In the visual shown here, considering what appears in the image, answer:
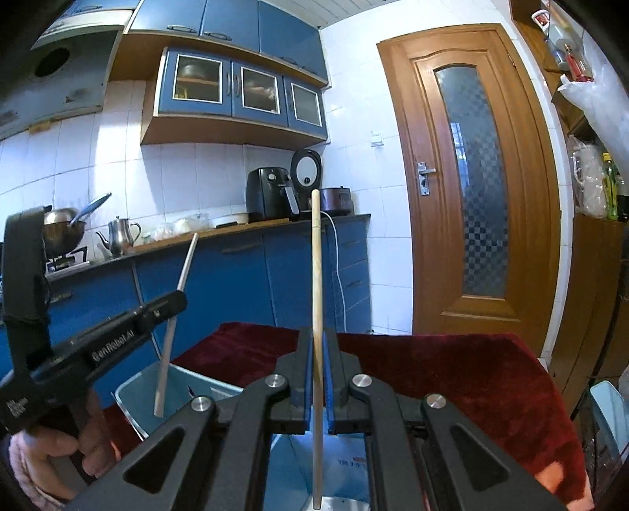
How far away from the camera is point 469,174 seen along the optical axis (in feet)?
3.140

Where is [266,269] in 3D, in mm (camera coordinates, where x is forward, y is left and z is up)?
(881, 181, 12)

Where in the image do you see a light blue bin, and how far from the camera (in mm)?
(134, 393), 136 mm

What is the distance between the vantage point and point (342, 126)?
52.89 inches

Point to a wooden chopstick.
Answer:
(317, 275)

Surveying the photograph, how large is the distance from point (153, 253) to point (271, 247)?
0.442 metres

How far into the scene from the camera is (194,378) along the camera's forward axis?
155mm

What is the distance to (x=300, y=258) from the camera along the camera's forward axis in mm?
1018

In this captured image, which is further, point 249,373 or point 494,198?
point 494,198

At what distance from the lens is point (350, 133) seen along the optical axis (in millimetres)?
1323

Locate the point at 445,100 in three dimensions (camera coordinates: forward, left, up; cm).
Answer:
(89.3, -69.0, 91.3)

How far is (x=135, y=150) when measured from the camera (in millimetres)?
813

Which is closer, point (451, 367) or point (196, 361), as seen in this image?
point (451, 367)

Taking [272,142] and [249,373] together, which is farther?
[272,142]

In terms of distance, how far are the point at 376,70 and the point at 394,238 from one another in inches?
43.08

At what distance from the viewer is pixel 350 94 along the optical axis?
48.37 inches

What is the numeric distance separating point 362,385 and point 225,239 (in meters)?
0.751

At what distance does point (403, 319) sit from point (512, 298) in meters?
0.704

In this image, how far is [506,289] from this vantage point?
964 mm
